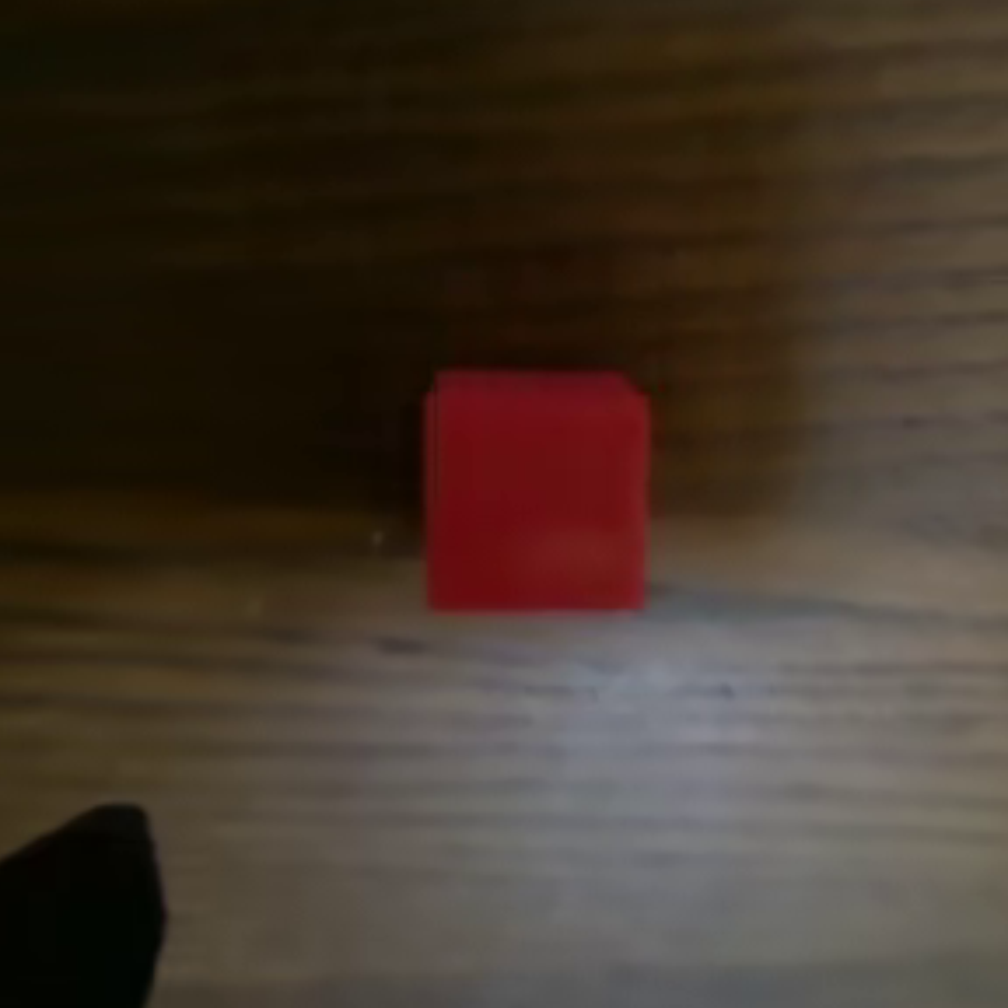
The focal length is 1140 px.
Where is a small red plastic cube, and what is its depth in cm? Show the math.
Pixel: (537, 439)
Endpoints: (428, 491), (645, 491)
Size in pixels = 645 - 428 = 217 px
Physical size: about 2.5 cm
Depth = focal length * physical size / size in pixels = 1140 * 2.5 / 217 = 13.1 cm
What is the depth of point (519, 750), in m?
0.17
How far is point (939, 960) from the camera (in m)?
0.18
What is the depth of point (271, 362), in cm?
14.9
